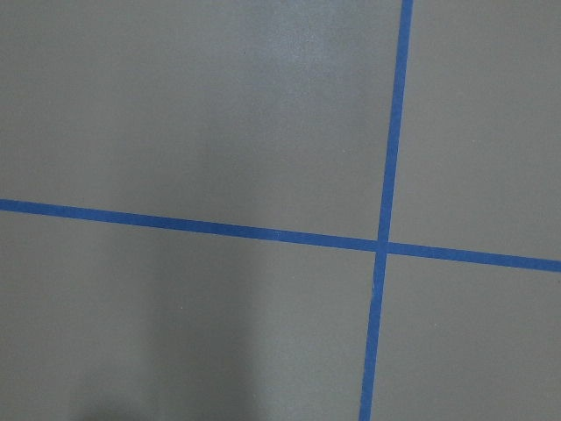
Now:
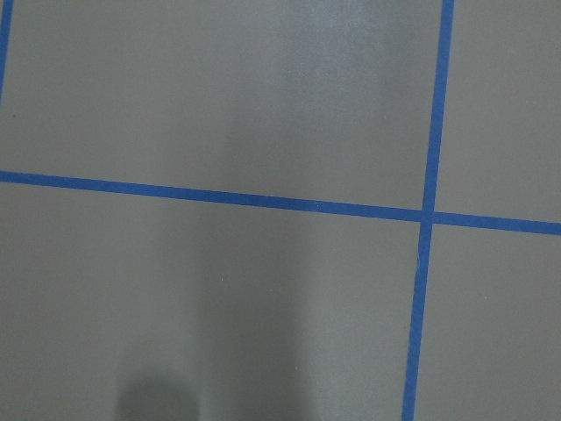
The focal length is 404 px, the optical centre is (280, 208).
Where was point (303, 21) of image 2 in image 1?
[267, 54]
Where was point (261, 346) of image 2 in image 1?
[218, 376]
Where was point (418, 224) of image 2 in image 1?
[374, 253]
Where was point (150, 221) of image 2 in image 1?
[106, 247]
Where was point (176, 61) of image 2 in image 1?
[138, 87]
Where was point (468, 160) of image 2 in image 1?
[420, 193]
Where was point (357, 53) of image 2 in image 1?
[317, 88]
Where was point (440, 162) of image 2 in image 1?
[394, 195]
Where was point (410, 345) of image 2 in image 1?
[365, 372]
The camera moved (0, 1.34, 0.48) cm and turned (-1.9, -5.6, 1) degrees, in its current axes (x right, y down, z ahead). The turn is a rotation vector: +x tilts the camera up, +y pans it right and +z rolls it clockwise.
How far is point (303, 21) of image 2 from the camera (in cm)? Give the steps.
Match in image 1: (267, 54)
Lens distortion: small
Corrected for the turn = (267, 54) rotated by (1.9, 5.6, -1) degrees = (304, 38)
Disparity in y = 38 - 21 = 17 px
Pixels from centre = 38 - 208 = -170 px
Depth = (focal length * move down - pixels from centre * move ahead) / disparity = (404 * 1.34 - (-170) * 0.48) / 17 = (541.36 - (-81.6)) / 17 = 622.96 / 17 = 36.6 cm
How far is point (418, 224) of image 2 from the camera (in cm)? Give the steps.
Match in image 1: (374, 253)
Lens distortion: small
Corrected for the turn = (374, 253) rotated by (1.9, 5.6, -1) degrees = (417, 239)
Disparity in y = 239 - 224 = 15 px
Pixels from centre = 239 - 208 = 31 px
Depth = (focal length * move down - pixels from centre * move ahead) / disparity = (404 * 1.34 - 31 * 0.48) / 15 = (541.36 - 14.88) / 15 = 526.48 / 15 = 35.1 cm
